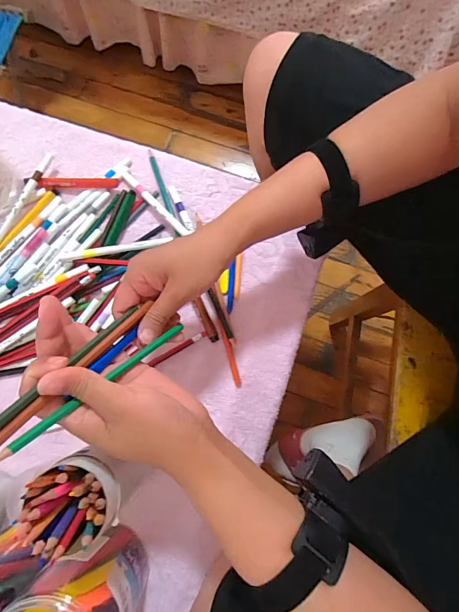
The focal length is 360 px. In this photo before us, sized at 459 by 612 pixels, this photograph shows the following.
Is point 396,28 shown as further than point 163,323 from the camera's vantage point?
Yes

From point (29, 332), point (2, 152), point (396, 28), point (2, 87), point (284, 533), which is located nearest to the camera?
point (284, 533)

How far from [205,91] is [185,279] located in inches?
37.85

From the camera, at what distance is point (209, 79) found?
973 millimetres

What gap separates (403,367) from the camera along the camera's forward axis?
0.469m

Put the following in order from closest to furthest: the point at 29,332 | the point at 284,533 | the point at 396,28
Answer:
1. the point at 284,533
2. the point at 29,332
3. the point at 396,28

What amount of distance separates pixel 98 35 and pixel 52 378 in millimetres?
1102

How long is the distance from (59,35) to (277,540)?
134.0 cm

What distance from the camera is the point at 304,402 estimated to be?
0.895 metres

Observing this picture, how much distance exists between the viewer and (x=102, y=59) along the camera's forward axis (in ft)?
3.375

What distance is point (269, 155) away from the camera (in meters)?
0.488

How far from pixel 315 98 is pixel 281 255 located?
200 millimetres

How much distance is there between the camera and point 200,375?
1.408ft

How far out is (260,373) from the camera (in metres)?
0.431

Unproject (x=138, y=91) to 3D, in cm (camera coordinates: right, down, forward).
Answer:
(-27.3, -64.7, 105.8)

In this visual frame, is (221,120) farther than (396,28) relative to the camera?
Yes

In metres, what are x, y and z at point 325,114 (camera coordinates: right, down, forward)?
(0.124, -0.247, 0.452)

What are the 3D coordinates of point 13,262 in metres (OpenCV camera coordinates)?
(-0.265, -0.055, 0.438)

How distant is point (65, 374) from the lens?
0.792 feet

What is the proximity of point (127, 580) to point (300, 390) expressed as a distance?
62.8 centimetres

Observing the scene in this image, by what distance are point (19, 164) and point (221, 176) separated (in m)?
0.275

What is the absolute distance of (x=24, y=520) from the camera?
25.3 centimetres

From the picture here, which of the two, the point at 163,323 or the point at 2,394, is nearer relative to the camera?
the point at 163,323
